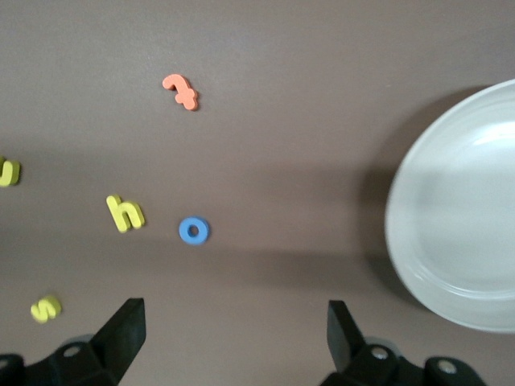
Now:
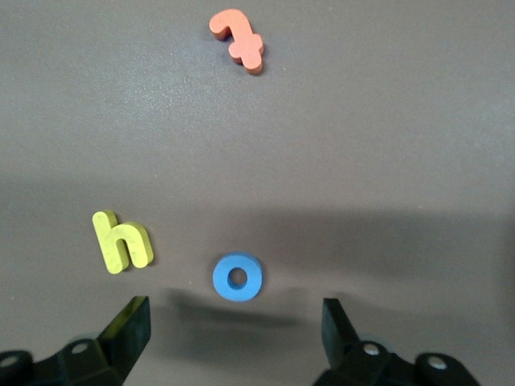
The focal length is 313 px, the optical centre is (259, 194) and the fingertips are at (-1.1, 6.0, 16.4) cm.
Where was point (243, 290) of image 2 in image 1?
[197, 238]
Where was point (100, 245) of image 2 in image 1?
[112, 215]
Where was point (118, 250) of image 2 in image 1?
[123, 218]
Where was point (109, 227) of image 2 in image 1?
[116, 205]
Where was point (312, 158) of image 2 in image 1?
[233, 158]
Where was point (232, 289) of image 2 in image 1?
[190, 237]
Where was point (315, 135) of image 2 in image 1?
[233, 144]
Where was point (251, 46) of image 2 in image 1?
[188, 96]
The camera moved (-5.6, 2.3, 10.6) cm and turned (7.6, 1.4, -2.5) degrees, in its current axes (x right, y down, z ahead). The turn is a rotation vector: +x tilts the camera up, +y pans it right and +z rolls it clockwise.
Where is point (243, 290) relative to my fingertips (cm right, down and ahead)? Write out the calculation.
In image 1: (197, 238)
Lens distortion: small
Corrected for the turn = (197, 238) rotated by (-7.6, -1.4, 2.5) degrees = (184, 279)
Disparity in x = 184 - 243 = -59 px
Pixels from centre = 184 - 259 = -75 px
Depth = (focal length × move right - pixels from centre × move ahead) / disparity = (313 × (-5.6) - (-75) × 10.6) / (-59) = (-1752.8 - (-795)) / (-59) = -957.8 / (-59) = 16.2 cm
Right of the camera = (x - centre x) × depth / focal length = (243 - 259) × 16.2 / 313 = -0.8 cm
Down from the camera = (y - centre y) × depth / focal length = (290 - 194) × 16.2 / 313 = 5.0 cm
From the fingertips = (right, down, depth) - fingertips = (-0.8, 5.0, 16.2) - (-1.1, 6.0, 16.4) = (0.3, -1.0, -0.2) cm
Would the fingertips close on that exact spot? yes
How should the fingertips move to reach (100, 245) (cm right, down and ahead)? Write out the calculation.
In image 1: (112, 215)
Lens distortion: small
Corrected for the turn = (112, 215) rotated by (-7.6, -1.4, 2.5) degrees = (98, 251)
Disparity in y = 251 - 245 = 6 px, too small to triangulate
Depth ≈ 16.2 cm
Right of the camera = (x - centre x) × depth / focal length = (100 - 259) × 16.2 / 313 = -8.2 cm
Down from the camera = (y - centre y) × depth / focal length = (245 - 194) × 16.2 / 313 = 2.6 cm
From the fingertips = (right, down, depth) - fingertips = (-8.2, 2.6, 16.2) - (-1.1, 6.0, 16.4) = (-7.1, -3.4, -0.2) cm
Would the fingertips close on that exact spot? no
